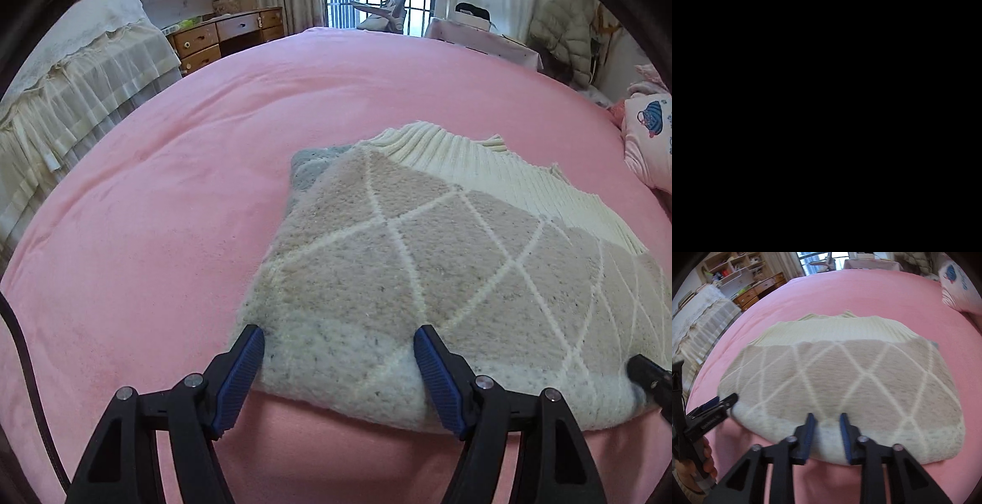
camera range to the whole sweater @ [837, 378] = 0.145 m
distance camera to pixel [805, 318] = 0.261 m
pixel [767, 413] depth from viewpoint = 0.141 m
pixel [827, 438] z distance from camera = 0.108 m
